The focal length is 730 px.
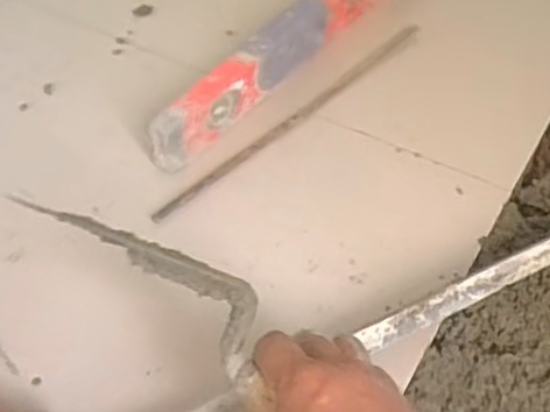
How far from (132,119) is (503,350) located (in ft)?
1.32

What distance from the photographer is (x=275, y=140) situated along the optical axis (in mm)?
671

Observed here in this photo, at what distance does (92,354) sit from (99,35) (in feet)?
1.30

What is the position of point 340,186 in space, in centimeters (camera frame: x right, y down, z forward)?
(5.7, -1.7, 63.3)

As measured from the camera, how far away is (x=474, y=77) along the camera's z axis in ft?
2.42

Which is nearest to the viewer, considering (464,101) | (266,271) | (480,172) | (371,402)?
(371,402)

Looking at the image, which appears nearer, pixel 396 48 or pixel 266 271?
pixel 266 271

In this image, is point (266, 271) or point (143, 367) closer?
point (143, 367)

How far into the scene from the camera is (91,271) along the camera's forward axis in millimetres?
571

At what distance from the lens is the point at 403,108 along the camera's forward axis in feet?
2.31

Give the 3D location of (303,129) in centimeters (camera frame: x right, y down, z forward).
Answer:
(2.7, -7.1, 68.1)

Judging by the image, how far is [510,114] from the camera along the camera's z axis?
694mm

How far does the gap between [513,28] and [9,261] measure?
56.4 centimetres

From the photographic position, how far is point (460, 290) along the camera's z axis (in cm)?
51.4

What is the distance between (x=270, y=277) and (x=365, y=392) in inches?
8.41

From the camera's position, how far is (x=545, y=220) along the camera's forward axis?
1.996 feet

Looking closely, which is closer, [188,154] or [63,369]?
[63,369]

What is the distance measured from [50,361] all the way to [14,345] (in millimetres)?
32

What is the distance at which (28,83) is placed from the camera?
2.409ft

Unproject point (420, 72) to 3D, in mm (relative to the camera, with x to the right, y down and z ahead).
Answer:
(149, -137, 745)

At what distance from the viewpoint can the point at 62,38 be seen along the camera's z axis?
78.4 centimetres

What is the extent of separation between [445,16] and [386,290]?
1.274 feet

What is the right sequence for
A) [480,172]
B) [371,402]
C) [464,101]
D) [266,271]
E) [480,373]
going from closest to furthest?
[371,402]
[480,373]
[266,271]
[480,172]
[464,101]
